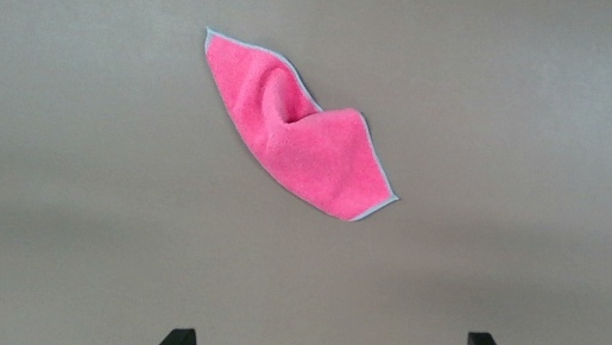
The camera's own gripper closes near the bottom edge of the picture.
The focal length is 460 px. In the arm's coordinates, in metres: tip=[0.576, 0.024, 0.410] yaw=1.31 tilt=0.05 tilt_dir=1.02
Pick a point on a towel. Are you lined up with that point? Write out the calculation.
Towel: at (298, 129)
Where the gripper would land: (339, 181)
Gap right in the image: about -0.046 m
Gap up in the image: about 0.063 m
Image right, in the arm's axes = (cos(yaw), sin(yaw)) = (cos(1.31), sin(1.31)) = (0.258, 0.966)
Image up, in the arm's axes = (-sin(yaw), cos(yaw)) = (-0.966, 0.258)
Move = gap right * image right + gap up * image up = -0.046 * (0.258, 0.966) + 0.063 * (-0.966, 0.258) = (-0.073, -0.028) m
Goal = tip + move = (0.576, 0.024) + (-0.073, -0.028) = (0.503, -0.004) m
Distance to move = sqrt((-0.073)^2 + (-0.028)^2) = 0.078 m
Lined up (within 0.02 m)? 0.078 >= 0.02, so no
